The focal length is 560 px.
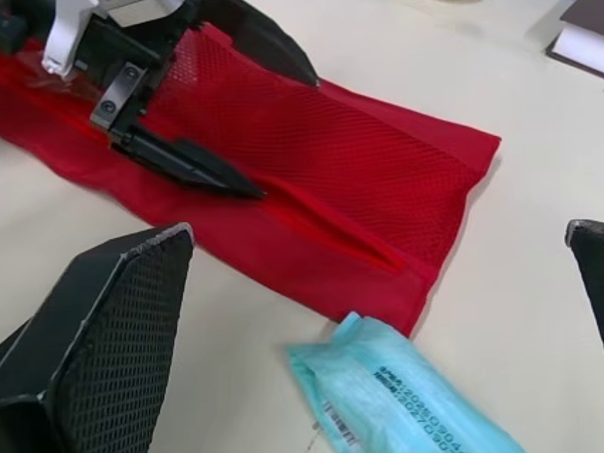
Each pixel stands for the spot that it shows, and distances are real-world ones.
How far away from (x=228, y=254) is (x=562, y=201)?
0.201 m

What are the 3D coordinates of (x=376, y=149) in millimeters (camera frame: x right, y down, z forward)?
(44, -46, 326)

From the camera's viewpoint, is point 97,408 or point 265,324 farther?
point 265,324

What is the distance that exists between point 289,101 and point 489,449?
0.745 ft

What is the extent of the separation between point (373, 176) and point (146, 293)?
0.242 m

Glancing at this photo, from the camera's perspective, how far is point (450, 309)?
0.253 m

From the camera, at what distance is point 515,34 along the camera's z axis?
1.686ft

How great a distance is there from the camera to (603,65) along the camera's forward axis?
0.474 meters

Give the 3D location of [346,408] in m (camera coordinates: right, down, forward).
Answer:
(0.016, 0.065, 0.201)

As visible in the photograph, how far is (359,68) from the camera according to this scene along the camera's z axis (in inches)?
15.99

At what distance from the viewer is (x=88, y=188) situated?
279 mm

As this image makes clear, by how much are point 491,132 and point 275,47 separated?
16.9 cm

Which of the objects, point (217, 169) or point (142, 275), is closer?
point (142, 275)

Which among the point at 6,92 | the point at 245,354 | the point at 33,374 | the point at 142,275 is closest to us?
the point at 33,374

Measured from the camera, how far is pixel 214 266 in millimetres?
256

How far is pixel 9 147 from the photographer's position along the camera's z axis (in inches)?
11.49

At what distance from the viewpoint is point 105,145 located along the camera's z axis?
0.978ft

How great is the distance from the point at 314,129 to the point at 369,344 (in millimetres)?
154

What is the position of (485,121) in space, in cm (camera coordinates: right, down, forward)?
(12.8, -7.4, 38.1)

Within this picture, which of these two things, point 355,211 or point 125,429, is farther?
point 355,211

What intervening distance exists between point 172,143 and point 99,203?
4.6 centimetres

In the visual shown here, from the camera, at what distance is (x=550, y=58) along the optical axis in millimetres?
488

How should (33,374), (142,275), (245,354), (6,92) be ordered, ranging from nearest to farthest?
(33,374) < (142,275) < (245,354) < (6,92)
